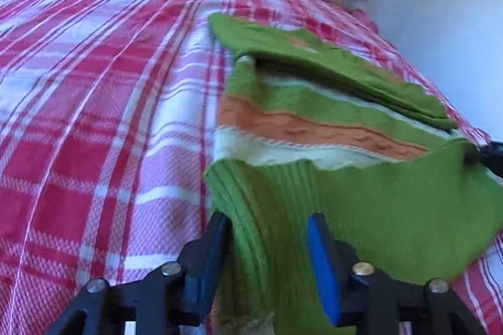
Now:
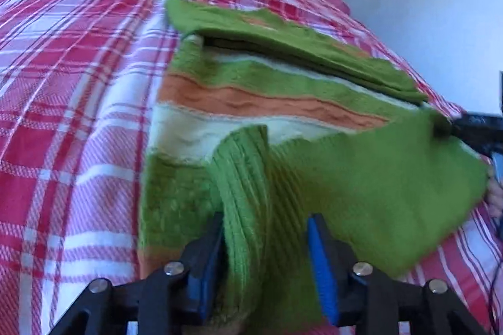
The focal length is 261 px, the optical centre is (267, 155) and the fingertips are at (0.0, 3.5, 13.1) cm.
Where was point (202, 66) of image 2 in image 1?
[257, 89]
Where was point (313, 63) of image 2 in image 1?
[355, 89]
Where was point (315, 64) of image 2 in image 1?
[357, 90]
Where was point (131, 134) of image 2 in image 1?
[194, 156]
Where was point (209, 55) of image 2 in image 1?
[260, 77]
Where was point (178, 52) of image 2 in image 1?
[233, 73]
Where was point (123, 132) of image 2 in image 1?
[186, 154]
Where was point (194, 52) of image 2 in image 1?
[249, 74]
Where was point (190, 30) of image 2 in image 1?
[242, 51]
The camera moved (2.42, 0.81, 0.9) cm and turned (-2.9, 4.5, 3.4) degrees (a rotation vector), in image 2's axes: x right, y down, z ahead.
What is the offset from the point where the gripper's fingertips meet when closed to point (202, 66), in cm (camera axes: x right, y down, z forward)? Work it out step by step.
Match in image 1: (257, 89)
Lens distortion: too large to triangulate
Depth ≈ 20.1 cm
Right of the camera ≈ -5.3 cm
Down from the camera ≈ -7.3 cm
From the fingertips = (right, down, depth) − fingertips = (-5.3, -7.3, 20.1) − (0.0, 3.5, 13.1) = (-5.3, -10.8, 7.0) cm
Between the fingers? no
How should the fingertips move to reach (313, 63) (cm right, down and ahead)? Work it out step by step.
Match in image 1: (355, 89)
Lens distortion: too large to triangulate
Depth ≈ 27.6 cm
Right of the camera ≈ 5.1 cm
Down from the camera ≈ -10.3 cm
From the fingertips = (right, down, depth) − fingertips = (5.1, -10.3, 27.6) − (0.0, 3.5, 13.1) = (5.1, -13.8, 14.5) cm
Between the fingers? no
